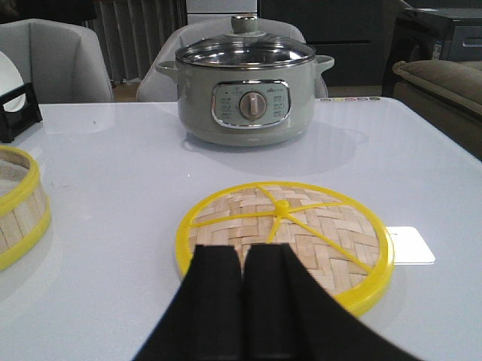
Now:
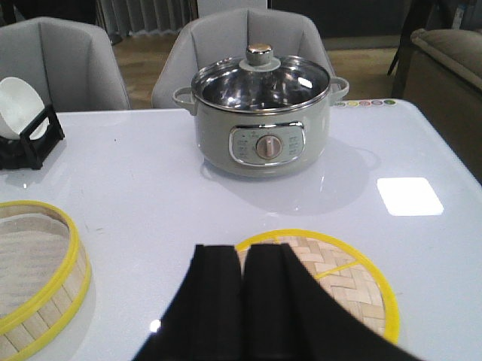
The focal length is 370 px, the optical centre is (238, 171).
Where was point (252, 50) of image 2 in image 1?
[236, 17]
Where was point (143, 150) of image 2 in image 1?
[123, 130]
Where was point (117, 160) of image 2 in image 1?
[94, 137]
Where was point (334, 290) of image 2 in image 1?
[321, 222]
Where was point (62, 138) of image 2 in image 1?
[39, 120]
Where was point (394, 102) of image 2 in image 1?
[379, 99]
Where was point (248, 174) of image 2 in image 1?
[230, 139]
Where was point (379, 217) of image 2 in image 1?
[369, 178]
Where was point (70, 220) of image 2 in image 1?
[32, 160]
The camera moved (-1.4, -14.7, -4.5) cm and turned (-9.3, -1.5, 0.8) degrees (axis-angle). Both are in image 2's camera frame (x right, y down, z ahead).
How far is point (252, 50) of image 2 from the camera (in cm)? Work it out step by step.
Same point in image 1: (236, 17)
Lens distortion: small
Without the rotation = (236, 17) rotated by (9.3, 1.5, -0.8) degrees = (243, -59)
Parallax in y = -59 − 50 = -109 px
Pixels from centre = -59 − 171 = -230 px
Depth = (focal length × move down − pixels from centre × move ahead) ÷ parallax = (370 × (-14.7) − (-230) × (-4.5)) ÷ (-109) = (-5439 − 1035) ÷ (-109) = -6474 ÷ (-109) = 59.4 cm
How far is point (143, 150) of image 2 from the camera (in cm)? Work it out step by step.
Same point in image 1: (123, 130)
Lens distortion: small
Without the rotation = (123, 130) rotated by (9.3, 1.5, -0.8) degrees = (129, 70)
Parallax in y = 70 − 150 = -80 px
Pixels from centre = 70 − 171 = -101 px
Depth = (focal length × move down − pixels from centre × move ahead) ÷ parallax = (370 × (-14.7) − (-101) × (-4.5)) ÷ (-80) = (-5439 − 454.5) ÷ (-80) = -5893.5 ÷ (-80) = 73.7 cm
